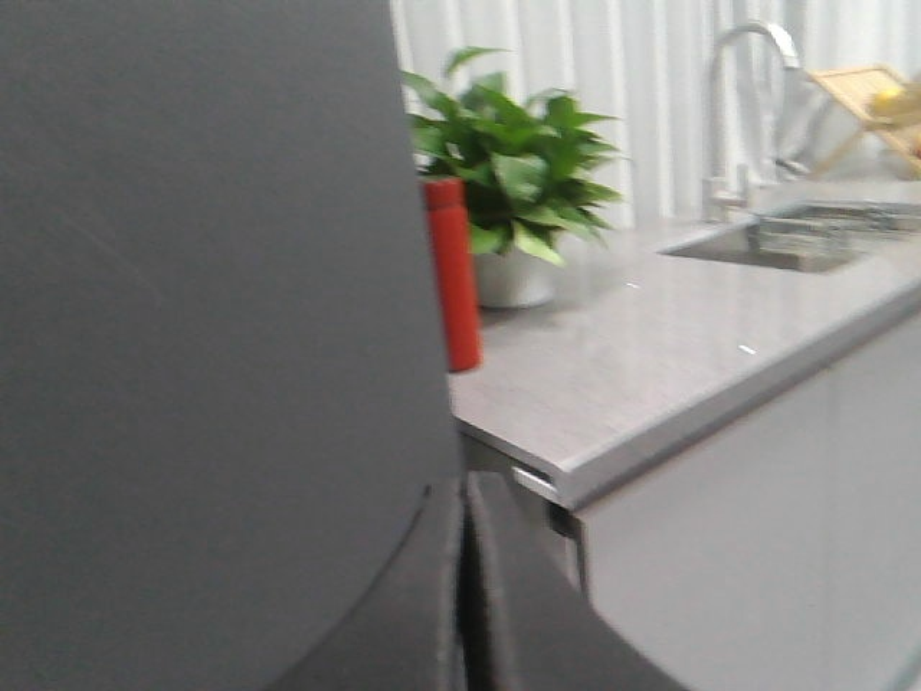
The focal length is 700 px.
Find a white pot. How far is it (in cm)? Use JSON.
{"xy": [514, 281], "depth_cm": 109.3}
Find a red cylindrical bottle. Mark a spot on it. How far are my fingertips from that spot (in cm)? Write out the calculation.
Where the fingertips would meet: at (470, 521), depth: about 11.7 cm
Red cylindrical bottle: at (454, 275), depth: about 83.5 cm
Forward = object depth - fingertip depth = 83.5 - 11.7 = 71.8 cm
Right of the fingertips: about -1.5 cm
Down from the fingertips: about -9.7 cm
Straight-line distance = sqrt(forward^2 + right^2 + down^2) = sqrt(71.8^2 + (-1.5)^2 + (-9.7)^2) = 72.5 cm
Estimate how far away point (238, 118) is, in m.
0.409
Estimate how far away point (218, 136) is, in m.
0.403
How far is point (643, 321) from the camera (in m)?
0.990
